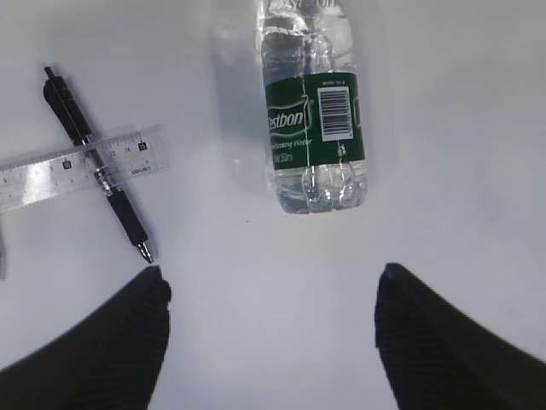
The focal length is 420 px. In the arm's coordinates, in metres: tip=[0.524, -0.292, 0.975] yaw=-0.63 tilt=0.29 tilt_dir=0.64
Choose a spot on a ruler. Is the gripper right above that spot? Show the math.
Ruler: pixel (38, 178)
Where the gripper would land: (243, 185)
Offset right in the image ≈ -0.135 m
Offset up in the image ≈ 0.008 m
Image right, in the arm's axes = (cos(yaw), sin(yaw)) = (cos(-0.63), sin(-0.63)) = (0.808, -0.589)
Image up, in the arm's axes = (-sin(yaw), cos(yaw)) = (0.589, 0.808)
Move = offset right × image right + offset up × image up = -0.135 × (0.808, -0.589) + 0.008 × (0.589, 0.808) = (-0.104, 0.086) m
Target = tip + move = (0.524, -0.292) + (-0.104, 0.086) = (0.420, -0.206) m
Distance to move = √((-0.104)² + 0.086²) = 0.135 m
Lined up (within 0.02 m)? 0.135 ≥ 0.02, so no
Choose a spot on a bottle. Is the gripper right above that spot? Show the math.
Bottle: pixel (310, 77)
Where the gripper would land: (243, 185)
Offset right in the image ≈ 0.038 m
Offset up in the image ≈ 0.071 m
Image right, in the arm's axes = (cos(yaw), sin(yaw)) = (cos(-0.63), sin(-0.63)) = (0.808, -0.589)
Image up, in the arm's axes = (-sin(yaw), cos(yaw)) = (0.589, 0.808)
Move = offset right × image right + offset up × image up = 0.038 × (0.808, -0.589) + 0.071 × (0.589, 0.808) = (0.073, 0.035) m
Target = tip + move = (0.524, -0.292) + (0.073, 0.035) = (0.597, -0.257) m
Distance to move = √(0.073² + 0.035²) = 0.081 m
Lined up (within 0.02 m)? 0.081 ≥ 0.02, so no
